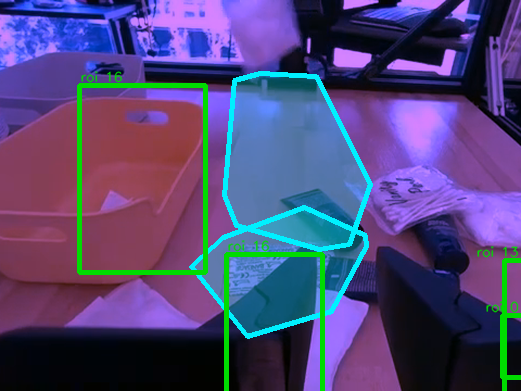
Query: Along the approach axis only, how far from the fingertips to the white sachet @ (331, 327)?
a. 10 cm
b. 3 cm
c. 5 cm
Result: a.
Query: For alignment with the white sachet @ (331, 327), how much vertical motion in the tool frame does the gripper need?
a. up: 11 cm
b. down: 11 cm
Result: b.
